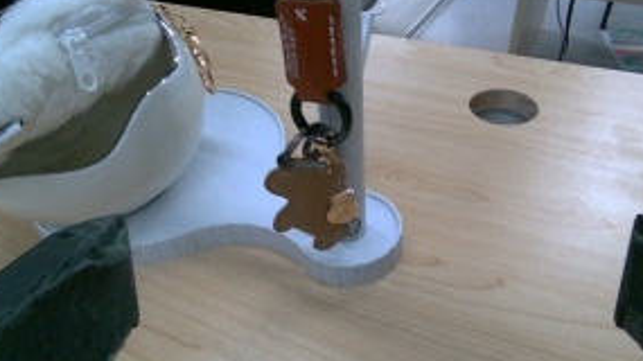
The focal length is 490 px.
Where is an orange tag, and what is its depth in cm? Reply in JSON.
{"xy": [310, 19], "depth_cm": 17.0}
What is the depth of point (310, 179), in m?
0.211
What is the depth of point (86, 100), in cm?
20.7
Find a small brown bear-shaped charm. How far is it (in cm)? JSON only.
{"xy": [305, 179], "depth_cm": 21.1}
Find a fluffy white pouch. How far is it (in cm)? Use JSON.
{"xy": [75, 39], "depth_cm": 19.7}
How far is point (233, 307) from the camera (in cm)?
24.6
